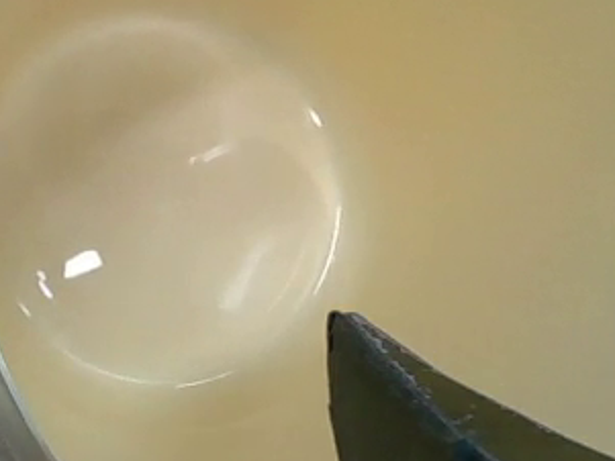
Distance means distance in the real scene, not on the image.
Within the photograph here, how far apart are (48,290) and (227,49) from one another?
0.330ft

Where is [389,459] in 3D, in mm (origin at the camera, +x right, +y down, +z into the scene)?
(11, 31, 111)

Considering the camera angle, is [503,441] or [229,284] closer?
[503,441]

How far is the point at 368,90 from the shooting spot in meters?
0.283

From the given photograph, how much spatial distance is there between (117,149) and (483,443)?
18.3 centimetres

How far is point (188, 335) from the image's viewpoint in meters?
0.253

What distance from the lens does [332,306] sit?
11.04 inches

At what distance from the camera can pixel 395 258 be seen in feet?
0.934

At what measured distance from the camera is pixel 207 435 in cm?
23.2

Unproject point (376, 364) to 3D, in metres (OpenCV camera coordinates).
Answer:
(0.010, 0.019, 0.118)

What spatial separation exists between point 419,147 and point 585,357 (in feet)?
0.280

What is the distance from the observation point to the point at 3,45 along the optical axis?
0.205m

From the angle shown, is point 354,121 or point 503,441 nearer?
point 503,441

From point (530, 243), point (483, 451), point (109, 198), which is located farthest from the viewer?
point (530, 243)

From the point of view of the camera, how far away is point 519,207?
0.901ft

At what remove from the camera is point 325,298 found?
28.0 cm

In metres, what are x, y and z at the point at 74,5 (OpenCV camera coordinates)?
(-0.068, -0.066, 0.223)

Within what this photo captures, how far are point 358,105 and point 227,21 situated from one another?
0.056m

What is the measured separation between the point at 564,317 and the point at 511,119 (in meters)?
0.066

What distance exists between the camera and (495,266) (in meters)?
0.274

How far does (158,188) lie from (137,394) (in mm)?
66

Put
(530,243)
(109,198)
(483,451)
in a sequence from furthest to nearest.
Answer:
(530,243)
(109,198)
(483,451)

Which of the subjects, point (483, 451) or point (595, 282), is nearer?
point (483, 451)
